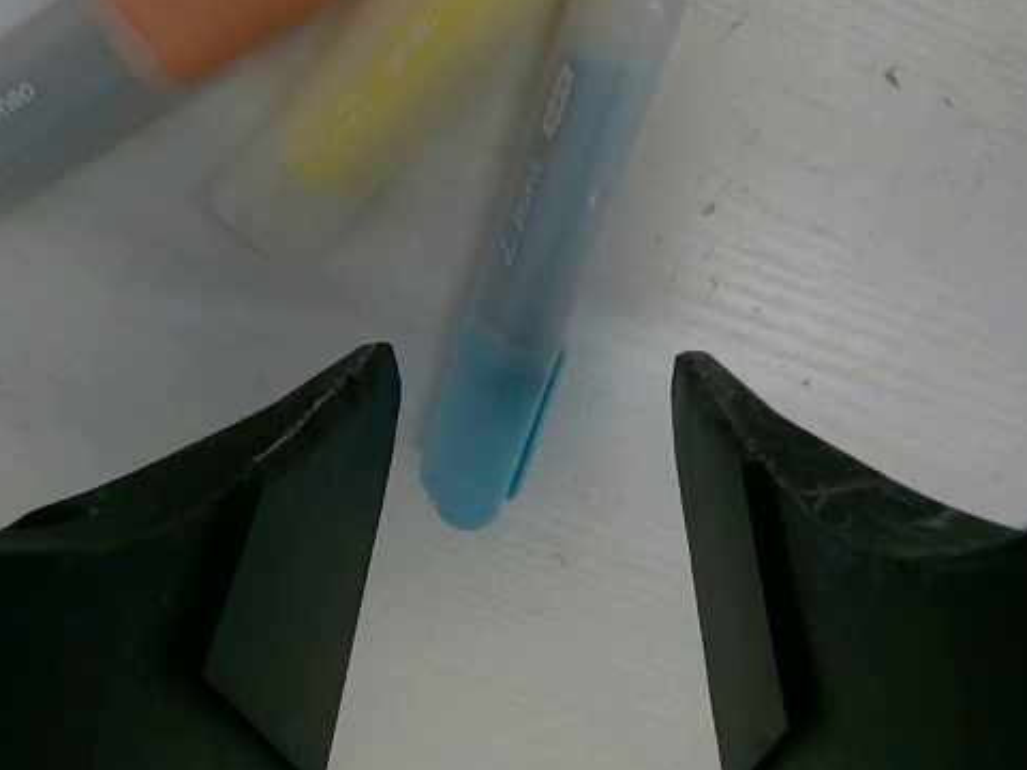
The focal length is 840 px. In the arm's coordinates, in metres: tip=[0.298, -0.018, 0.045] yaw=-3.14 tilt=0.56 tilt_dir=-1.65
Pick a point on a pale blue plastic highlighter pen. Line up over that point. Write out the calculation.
Pale blue plastic highlighter pen: pixel (617, 31)
Spot straight below the gripper: (530, 331)
Offset right in the image ≈ 0.016 m
Offset up in the image ≈ 0.056 m
Image right, in the arm's axes = (cos(yaw), sin(yaw)) = (cos(-3.14), sin(-3.14)) = (-1.000, -0.002)
Image up, in the arm's axes = (-sin(yaw), cos(yaw)) = (0.002, -1.000)
Move = offset right × image right + offset up × image up = 0.016 × (-1.000, -0.002) + 0.056 × (0.002, -1.000) = (-0.016, -0.056) m
New position = tip + move = (0.298, -0.018) + (-0.016, -0.056) = (0.282, -0.074) m
Length of the move = √((-0.016)² + (-0.056)²) = 0.058 m
Lined up before the move (within 0.02 m)? 0.058 ≥ 0.02, so no
